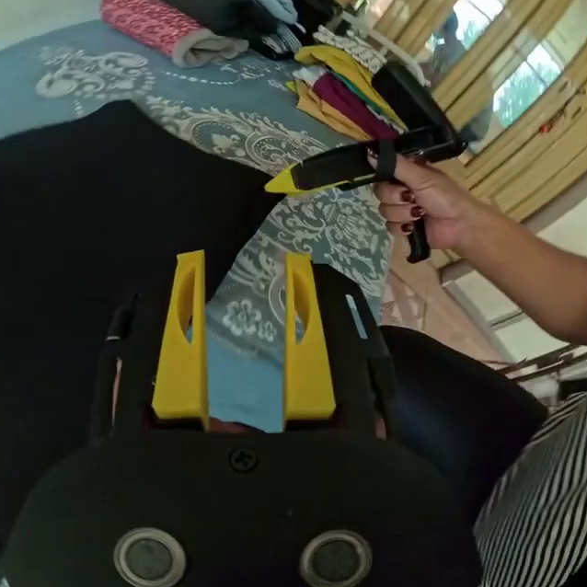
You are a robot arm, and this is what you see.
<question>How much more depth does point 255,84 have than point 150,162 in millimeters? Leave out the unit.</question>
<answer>214</answer>
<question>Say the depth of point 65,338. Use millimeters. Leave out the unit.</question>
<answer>169</answer>
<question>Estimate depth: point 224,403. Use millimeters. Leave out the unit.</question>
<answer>232</answer>
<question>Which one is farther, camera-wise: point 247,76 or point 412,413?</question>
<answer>point 247,76</answer>
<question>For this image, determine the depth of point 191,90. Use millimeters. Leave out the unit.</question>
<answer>365</answer>
